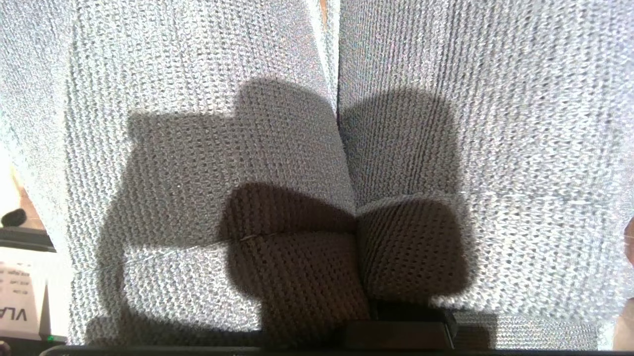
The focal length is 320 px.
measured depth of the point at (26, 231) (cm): 37.0
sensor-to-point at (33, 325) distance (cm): 33.7
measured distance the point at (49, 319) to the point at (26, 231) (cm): 10.9
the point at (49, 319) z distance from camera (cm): 33.7
